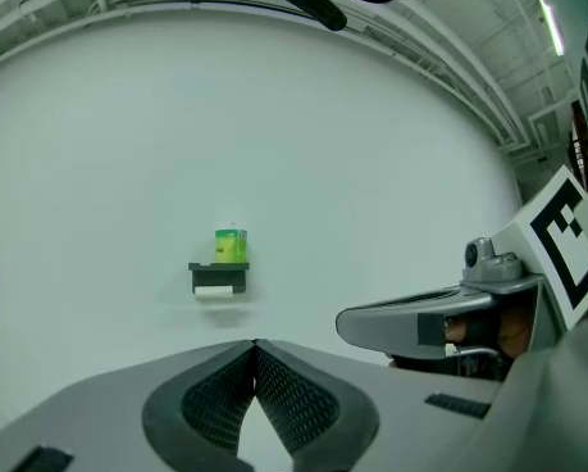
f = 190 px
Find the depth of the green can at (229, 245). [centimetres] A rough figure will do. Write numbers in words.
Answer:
fifty-one centimetres
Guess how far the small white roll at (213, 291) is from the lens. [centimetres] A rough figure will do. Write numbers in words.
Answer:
forty-seven centimetres
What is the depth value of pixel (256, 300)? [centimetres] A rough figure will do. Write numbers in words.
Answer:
sixty centimetres
